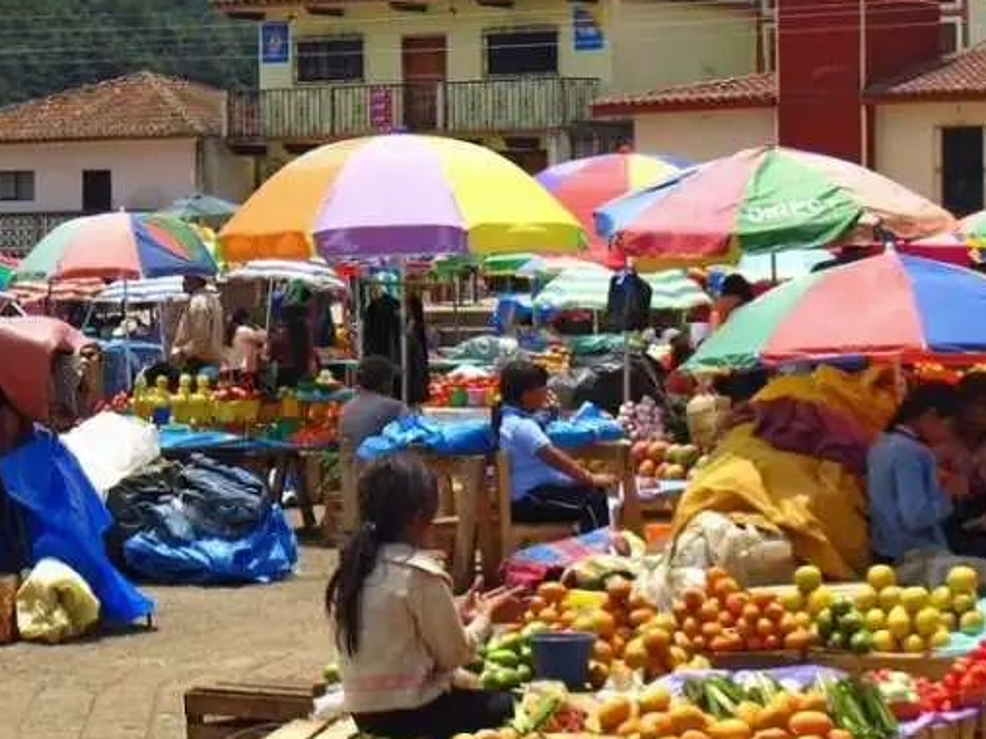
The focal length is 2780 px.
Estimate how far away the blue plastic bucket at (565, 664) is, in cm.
900.8
